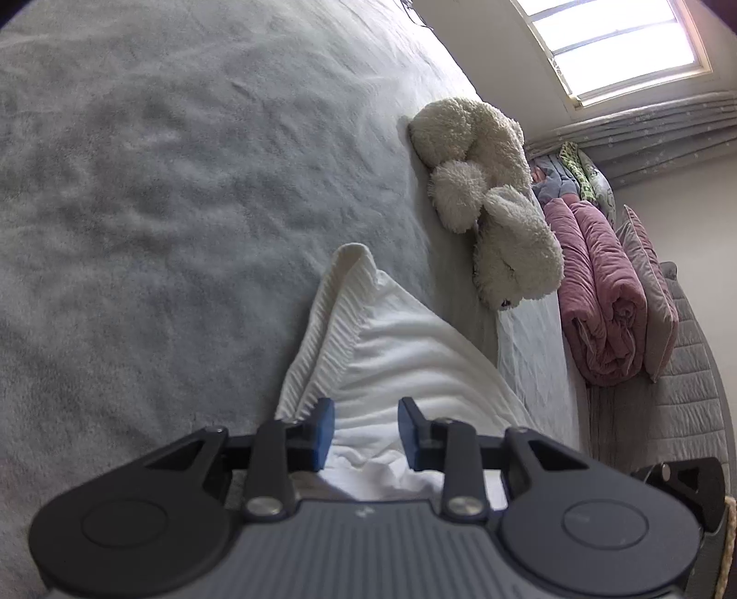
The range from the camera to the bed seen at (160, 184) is 4.8 in.
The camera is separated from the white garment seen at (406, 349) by 8.2 in.
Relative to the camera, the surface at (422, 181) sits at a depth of 13.2 in.
